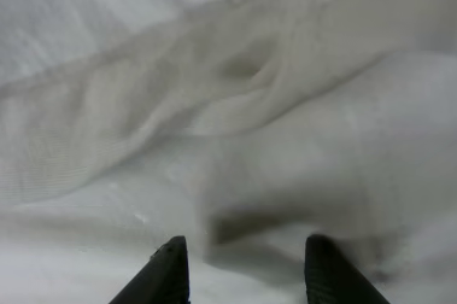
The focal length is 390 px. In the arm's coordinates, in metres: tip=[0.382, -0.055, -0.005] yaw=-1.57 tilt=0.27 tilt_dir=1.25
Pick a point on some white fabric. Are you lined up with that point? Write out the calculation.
White fabric: pixel (293, 111)
Where the gripper would land: (262, 240)
Error right in the picture ≈ 0.007 m
Error up in the picture ≈ 0.036 m
Picture right, in the arm's axes = (cos(yaw), sin(yaw)) = (cos(-1.57), sin(-1.57)) = (0.001, -1.000)
Picture up, in the arm's axes = (-sin(yaw), cos(yaw)) = (1.000, 0.001)
Move = error right × picture right + error up × picture up = 0.007 × (0.001, -1.000) + 0.036 × (1.000, 0.001) = (0.036, -0.007) m
New position = tip + move = (0.382, -0.055) + (0.036, -0.007) = (0.418, -0.062) m
Length of the move = √(0.036² + (-0.007)²) = 0.037 m
Lined up (within 0.02 m)? 0.037 ≥ 0.02, so no
